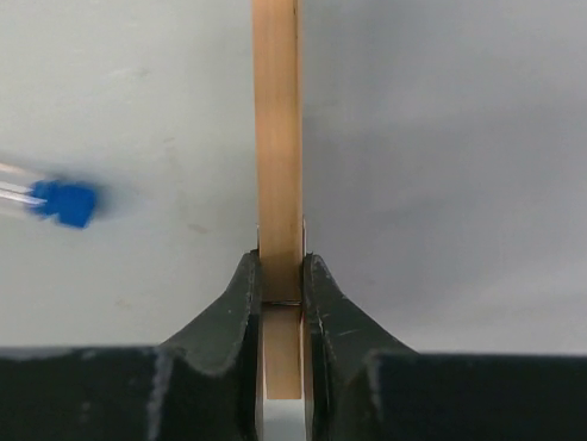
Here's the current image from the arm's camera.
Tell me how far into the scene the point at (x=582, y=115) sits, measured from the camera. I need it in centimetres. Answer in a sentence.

The distance from the camera to the point at (x=582, y=115) is 16.1 centimetres.

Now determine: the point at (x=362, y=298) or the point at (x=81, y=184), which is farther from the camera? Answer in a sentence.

Comparing the point at (x=81, y=184) and the point at (x=362, y=298), the more distant object is the point at (x=362, y=298).

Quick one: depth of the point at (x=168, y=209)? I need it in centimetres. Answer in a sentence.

Measured from the camera, the point at (x=168, y=209) is 15.0 centimetres away.

